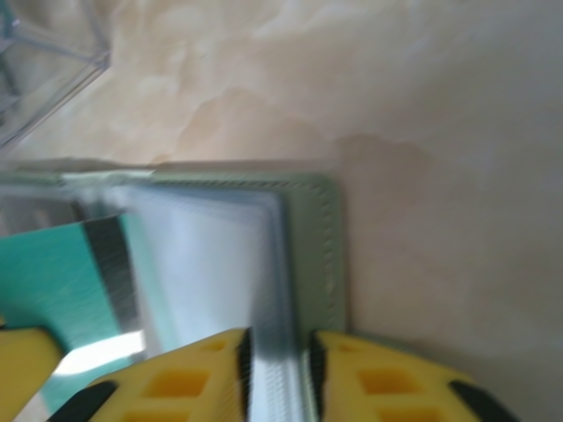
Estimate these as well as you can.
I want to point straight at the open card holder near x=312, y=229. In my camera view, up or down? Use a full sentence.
In the camera picture, the jaws need to travel toward the open card holder near x=312, y=229 by going up.
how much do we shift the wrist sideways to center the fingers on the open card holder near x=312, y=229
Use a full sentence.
The lateral shift required before the jaws line up with the open card holder near x=312, y=229 is 0.3 in right.
